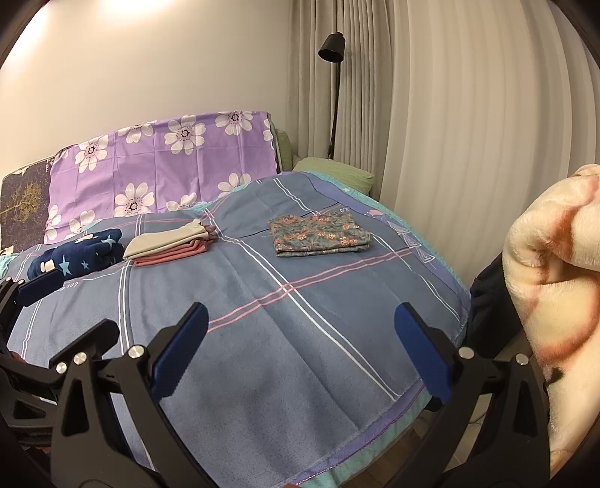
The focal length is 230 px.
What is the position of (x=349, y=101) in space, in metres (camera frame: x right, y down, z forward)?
(0.265, -0.741, 1.087)

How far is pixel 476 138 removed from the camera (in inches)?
25.61

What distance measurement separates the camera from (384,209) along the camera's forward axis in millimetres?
819

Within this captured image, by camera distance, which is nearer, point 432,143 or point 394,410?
point 394,410

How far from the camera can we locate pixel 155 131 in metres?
0.994

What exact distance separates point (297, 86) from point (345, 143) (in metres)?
0.661

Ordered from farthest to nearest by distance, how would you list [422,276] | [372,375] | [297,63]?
[297,63] → [422,276] → [372,375]

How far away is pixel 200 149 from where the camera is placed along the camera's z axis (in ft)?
3.720

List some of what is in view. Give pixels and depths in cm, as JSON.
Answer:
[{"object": "garment", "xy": [321, 235], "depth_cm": 52.8}]

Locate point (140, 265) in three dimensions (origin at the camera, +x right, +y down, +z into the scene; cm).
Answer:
(-38.7, 6.9, 45.5)

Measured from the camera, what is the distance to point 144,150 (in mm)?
964

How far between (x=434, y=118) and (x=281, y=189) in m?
0.742

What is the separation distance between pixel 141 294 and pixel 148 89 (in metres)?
1.309

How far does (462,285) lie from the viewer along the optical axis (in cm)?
56.5

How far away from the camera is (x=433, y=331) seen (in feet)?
0.262

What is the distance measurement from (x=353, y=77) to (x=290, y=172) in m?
0.645

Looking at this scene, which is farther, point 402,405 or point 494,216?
point 494,216

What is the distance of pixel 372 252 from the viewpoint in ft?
1.734
